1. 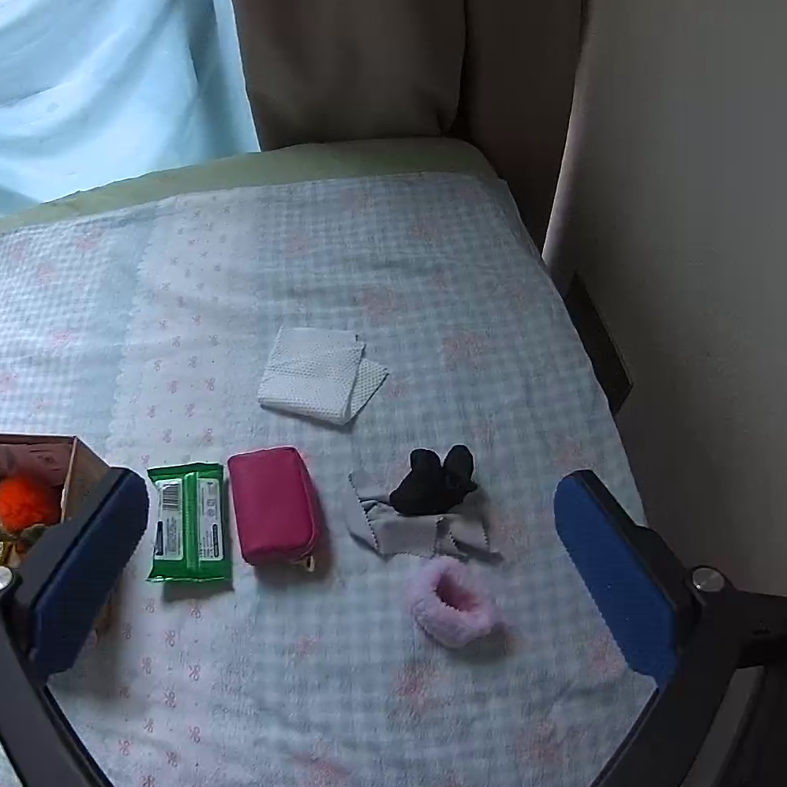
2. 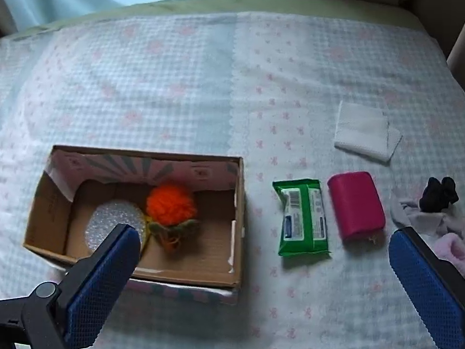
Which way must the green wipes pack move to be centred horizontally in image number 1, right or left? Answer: right
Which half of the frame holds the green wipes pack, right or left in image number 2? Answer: right
